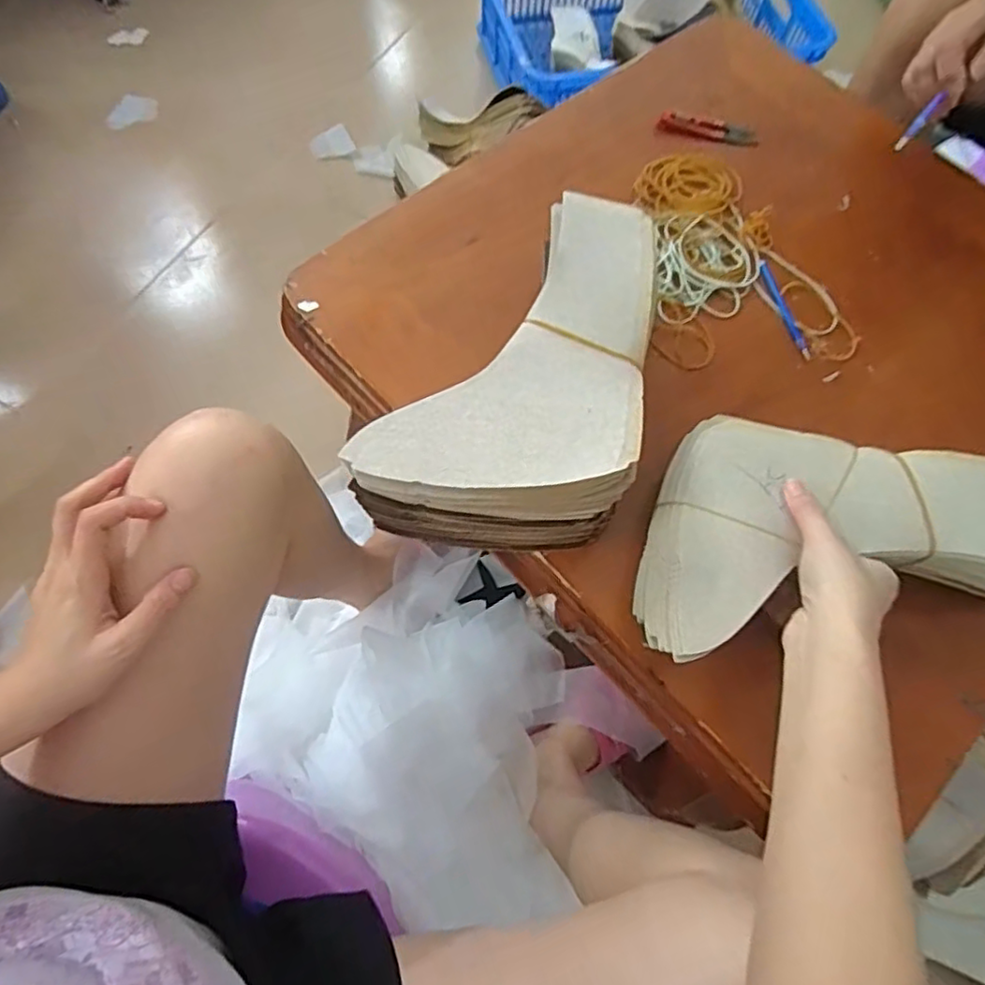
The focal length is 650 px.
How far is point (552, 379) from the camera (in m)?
0.414
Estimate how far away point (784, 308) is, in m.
0.574
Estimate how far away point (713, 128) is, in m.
0.648
